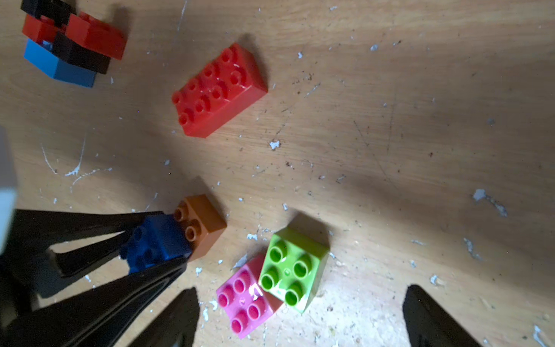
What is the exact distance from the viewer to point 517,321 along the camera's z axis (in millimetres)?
115

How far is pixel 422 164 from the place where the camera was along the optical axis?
0.131 meters

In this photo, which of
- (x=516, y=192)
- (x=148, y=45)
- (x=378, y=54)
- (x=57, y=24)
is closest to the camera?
(x=516, y=192)

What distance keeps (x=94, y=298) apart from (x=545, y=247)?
0.210m

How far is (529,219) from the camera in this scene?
0.366ft

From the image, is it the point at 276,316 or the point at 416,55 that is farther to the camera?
the point at 276,316

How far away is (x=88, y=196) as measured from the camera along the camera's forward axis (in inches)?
10.61

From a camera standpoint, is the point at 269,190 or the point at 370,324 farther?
the point at 269,190

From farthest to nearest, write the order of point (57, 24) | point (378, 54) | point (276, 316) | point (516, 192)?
point (57, 24)
point (276, 316)
point (378, 54)
point (516, 192)

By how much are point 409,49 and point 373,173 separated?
0.067 m

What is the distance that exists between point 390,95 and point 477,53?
0.044 metres

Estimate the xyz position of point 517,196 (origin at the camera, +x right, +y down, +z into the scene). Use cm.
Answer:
(11.3, 1.0, 11.3)

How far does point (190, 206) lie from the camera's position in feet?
0.598

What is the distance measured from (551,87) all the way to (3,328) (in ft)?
0.817

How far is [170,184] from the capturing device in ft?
0.712

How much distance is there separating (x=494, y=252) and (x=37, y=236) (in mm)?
232

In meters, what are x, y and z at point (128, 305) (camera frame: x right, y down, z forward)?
(-0.086, 0.070, 0.157)

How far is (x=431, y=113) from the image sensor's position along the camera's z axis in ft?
0.421

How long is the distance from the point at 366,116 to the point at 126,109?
0.711 ft

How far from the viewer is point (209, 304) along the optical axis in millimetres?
200

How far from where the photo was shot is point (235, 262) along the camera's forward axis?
18.8 centimetres

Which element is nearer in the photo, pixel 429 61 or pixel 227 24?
pixel 429 61

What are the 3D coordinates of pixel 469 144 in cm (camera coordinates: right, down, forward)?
(9.7, -1.4, 12.1)
